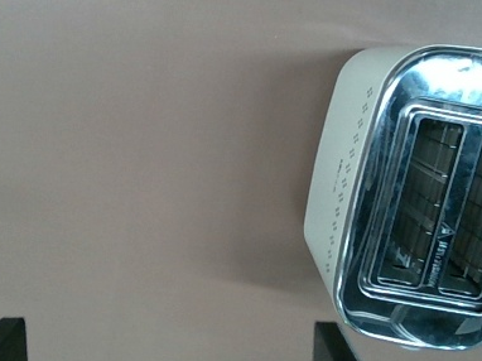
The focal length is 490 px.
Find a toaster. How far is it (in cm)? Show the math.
Pixel: (443, 144)
Opposite edges: (390, 339), (468, 48)
Apparent size = sqrt((468 - 390)^2 + (339 - 48)^2) = 301 px
True size ≈ 24.2 cm
Distance from the camera = focal length * true size / apparent size = 490 * 24.2 / 301 = 39.4 cm
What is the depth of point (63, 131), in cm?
56.3
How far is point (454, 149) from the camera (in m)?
0.38
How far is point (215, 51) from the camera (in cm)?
54.1
